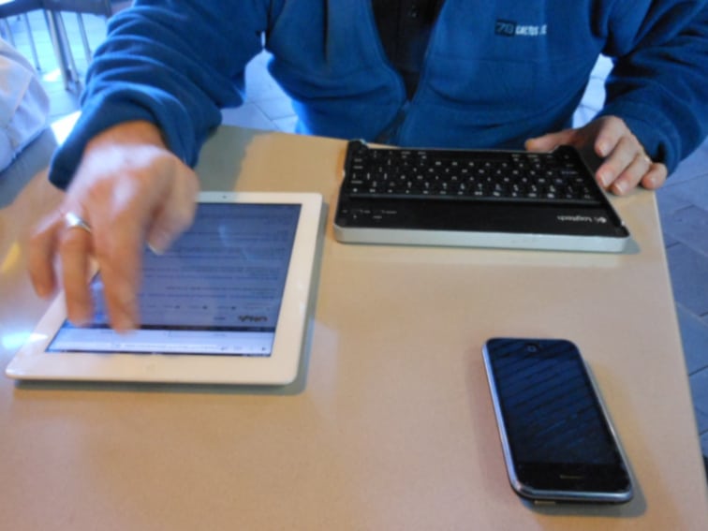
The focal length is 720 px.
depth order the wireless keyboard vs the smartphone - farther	The wireless keyboard
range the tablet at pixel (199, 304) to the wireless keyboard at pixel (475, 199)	9.4 inches
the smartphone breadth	2.6 inches
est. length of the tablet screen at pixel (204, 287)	7.9 inches
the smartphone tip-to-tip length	4.4 inches
